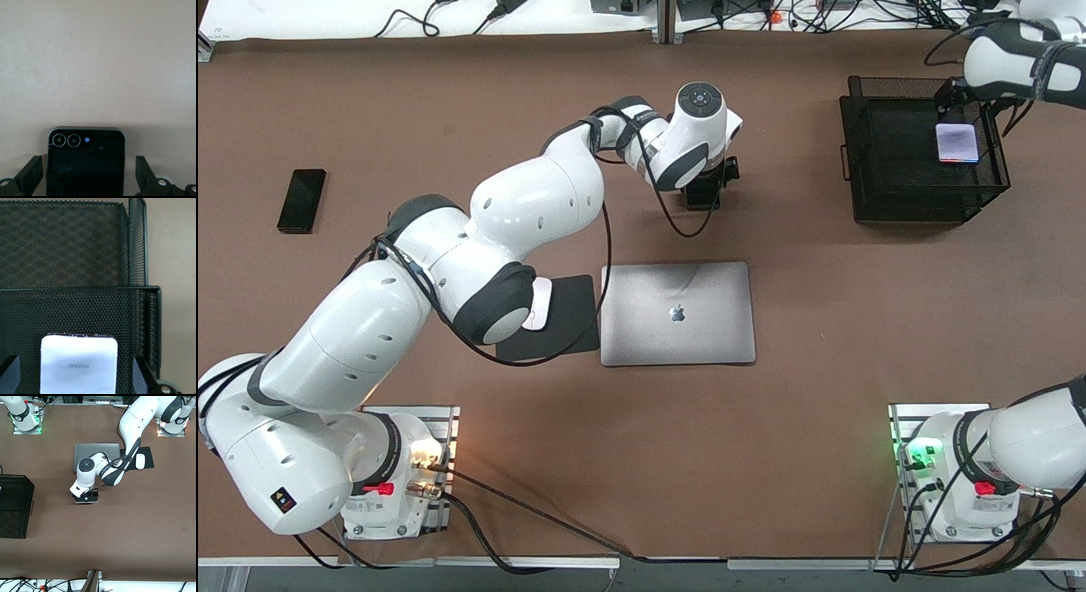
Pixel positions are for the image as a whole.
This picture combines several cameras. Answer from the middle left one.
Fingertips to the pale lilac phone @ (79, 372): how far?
About 2.9 cm
